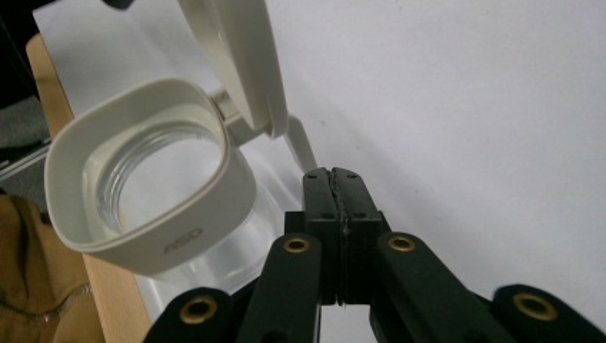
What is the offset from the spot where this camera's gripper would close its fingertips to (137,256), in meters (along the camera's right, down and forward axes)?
(-0.073, 0.027, 0.009)

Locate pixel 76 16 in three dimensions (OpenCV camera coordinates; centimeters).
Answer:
(-28.1, -19.3, 38.3)

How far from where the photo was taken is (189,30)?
0.338m

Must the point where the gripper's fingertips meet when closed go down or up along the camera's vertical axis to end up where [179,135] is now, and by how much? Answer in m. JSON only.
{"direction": "up", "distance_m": 0.026}

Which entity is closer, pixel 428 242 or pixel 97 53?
pixel 428 242

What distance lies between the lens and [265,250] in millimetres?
201

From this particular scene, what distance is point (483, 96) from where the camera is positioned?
24.3 cm

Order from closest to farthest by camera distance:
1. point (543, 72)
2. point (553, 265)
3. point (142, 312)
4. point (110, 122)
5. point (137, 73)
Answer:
1. point (110, 122)
2. point (553, 265)
3. point (142, 312)
4. point (543, 72)
5. point (137, 73)

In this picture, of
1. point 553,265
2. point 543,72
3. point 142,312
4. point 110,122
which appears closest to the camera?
point 110,122

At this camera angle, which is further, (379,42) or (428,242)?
(379,42)

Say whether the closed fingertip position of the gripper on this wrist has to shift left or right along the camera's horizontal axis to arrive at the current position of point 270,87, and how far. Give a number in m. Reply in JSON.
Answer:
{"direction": "left", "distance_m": 0.019}

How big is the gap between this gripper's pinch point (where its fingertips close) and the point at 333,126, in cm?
14.2

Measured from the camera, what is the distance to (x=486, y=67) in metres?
0.257

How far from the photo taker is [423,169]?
0.716 feet

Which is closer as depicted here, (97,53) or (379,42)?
(379,42)

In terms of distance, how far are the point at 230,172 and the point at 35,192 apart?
4.439ft

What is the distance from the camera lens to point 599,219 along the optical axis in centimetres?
18.7

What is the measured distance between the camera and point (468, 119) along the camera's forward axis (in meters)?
0.234

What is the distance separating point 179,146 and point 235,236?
4.01 inches

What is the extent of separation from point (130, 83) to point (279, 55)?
0.153 metres

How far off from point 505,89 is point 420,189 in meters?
0.115

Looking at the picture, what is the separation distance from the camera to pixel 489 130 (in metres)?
0.227

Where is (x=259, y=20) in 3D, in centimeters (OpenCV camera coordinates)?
(-1.1, -3.8, 7.8)

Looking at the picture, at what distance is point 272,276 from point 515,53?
298 mm

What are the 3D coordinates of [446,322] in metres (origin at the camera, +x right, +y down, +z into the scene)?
(0.023, 0.024, 0.049)

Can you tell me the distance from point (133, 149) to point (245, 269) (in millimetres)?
96

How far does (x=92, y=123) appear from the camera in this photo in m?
0.143
